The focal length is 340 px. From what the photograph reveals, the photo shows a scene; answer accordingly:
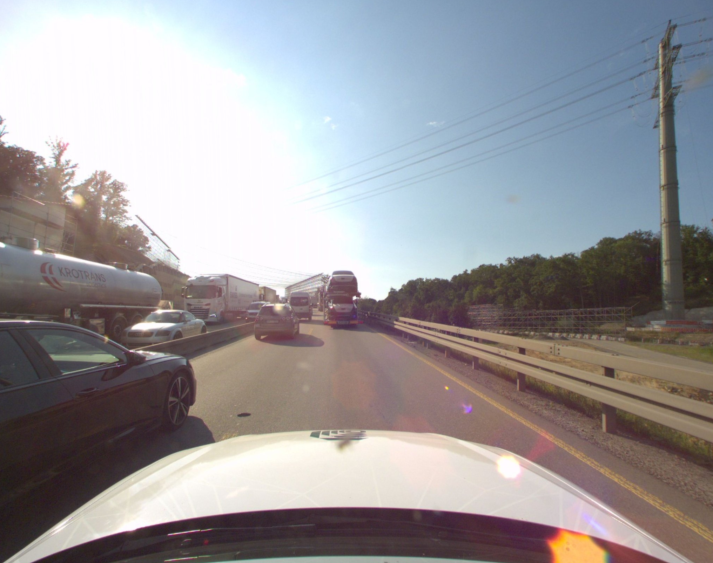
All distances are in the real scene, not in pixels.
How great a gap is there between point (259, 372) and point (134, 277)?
10884 mm

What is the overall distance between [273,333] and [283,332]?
1.36 feet

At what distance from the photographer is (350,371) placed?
759 centimetres

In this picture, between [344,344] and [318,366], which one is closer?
[318,366]

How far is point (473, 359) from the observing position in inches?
328

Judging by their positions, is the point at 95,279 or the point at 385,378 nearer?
the point at 385,378

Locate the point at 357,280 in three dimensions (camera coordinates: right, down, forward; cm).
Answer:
(0, -5, 2137)

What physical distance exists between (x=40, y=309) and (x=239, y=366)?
23.5 ft

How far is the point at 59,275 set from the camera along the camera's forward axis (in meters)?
10.3

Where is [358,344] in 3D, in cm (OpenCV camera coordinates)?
(6, 237, 1274)

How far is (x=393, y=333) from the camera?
714 inches

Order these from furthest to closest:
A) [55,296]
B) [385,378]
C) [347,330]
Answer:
[347,330] > [55,296] > [385,378]

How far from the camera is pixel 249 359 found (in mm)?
9225

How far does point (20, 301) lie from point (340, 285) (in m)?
14.8

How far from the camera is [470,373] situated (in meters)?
7.57

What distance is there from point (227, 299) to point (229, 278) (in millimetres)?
1800

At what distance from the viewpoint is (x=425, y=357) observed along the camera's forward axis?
9666 millimetres

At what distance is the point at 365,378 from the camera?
6.94 m

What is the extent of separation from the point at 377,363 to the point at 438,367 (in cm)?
150

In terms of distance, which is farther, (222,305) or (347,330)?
(222,305)

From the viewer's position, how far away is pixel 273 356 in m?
9.87

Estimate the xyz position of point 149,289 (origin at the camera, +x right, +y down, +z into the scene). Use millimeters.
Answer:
(-9867, 387, 15590)

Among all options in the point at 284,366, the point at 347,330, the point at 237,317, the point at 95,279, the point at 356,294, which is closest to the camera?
the point at 284,366
